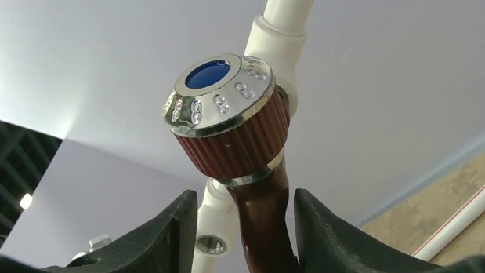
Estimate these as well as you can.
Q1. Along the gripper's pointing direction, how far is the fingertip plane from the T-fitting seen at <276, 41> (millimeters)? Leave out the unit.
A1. 88

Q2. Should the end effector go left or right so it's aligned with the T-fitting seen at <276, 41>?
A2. right

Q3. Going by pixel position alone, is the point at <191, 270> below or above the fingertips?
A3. below

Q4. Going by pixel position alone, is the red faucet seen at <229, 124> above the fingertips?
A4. yes

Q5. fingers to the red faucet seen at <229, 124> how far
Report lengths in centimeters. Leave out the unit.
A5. 5

